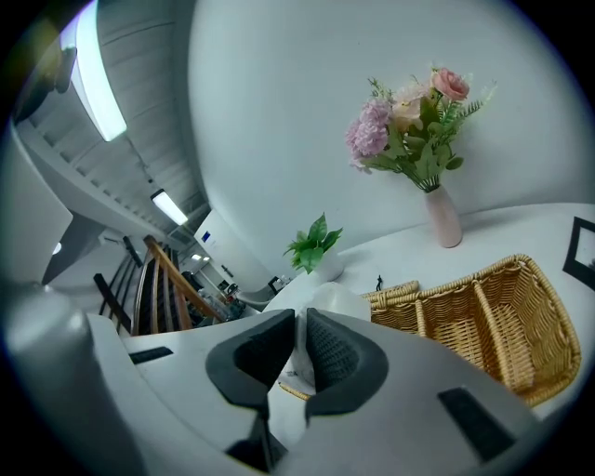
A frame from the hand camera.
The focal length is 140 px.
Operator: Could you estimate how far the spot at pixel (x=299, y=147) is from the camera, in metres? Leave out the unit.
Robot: 0.422
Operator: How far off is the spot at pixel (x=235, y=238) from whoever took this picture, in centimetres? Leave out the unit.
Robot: 262.4
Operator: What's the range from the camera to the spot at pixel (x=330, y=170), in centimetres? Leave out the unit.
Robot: 41.2
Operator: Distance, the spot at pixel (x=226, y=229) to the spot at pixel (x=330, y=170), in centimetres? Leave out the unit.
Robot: 266.5
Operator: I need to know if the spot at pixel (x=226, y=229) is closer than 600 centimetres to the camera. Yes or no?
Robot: Yes.
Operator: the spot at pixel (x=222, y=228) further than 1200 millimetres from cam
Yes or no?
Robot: Yes.
